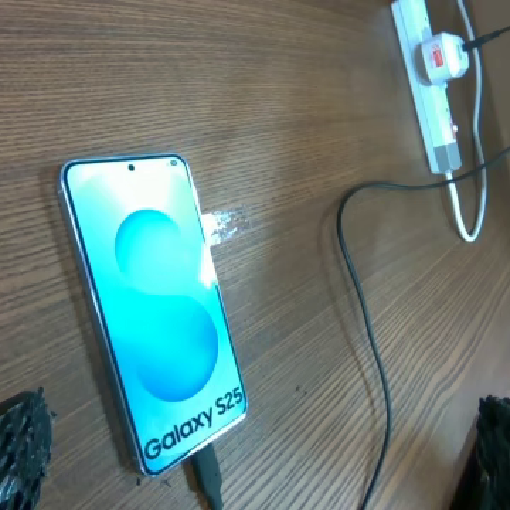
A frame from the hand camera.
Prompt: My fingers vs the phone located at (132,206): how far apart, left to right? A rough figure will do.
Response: Left: 7 cm

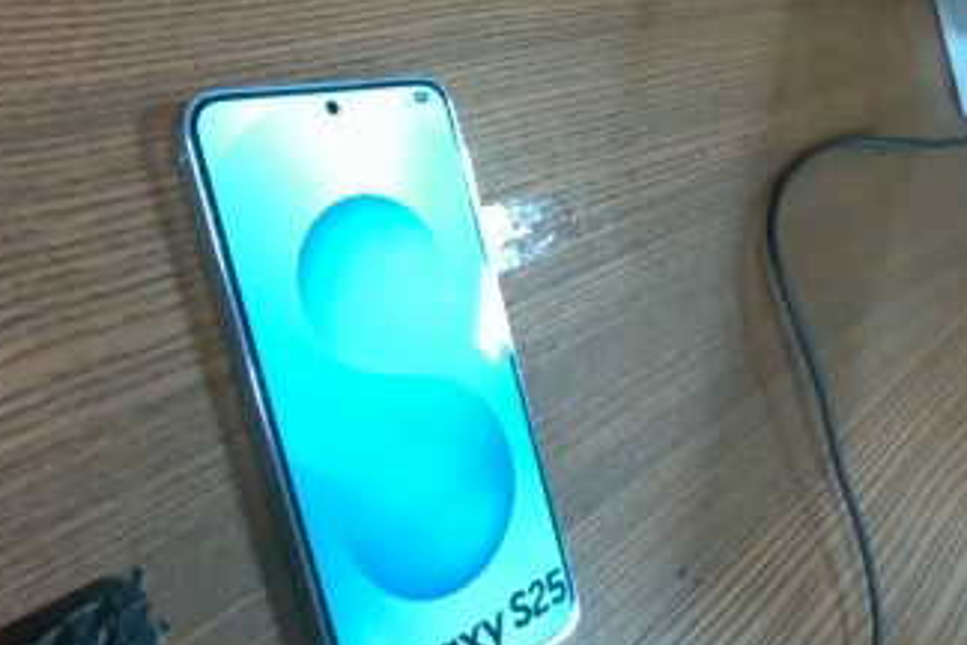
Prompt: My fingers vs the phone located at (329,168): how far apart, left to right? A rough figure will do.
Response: Left: 7 cm

